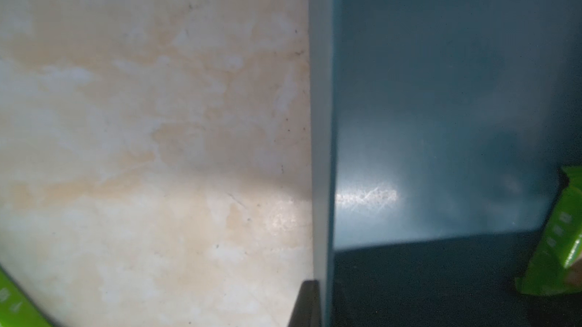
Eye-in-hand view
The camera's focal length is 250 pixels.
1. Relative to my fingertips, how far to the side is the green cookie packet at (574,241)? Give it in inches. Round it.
5 in to the right
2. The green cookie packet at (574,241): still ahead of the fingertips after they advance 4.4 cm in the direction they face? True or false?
False
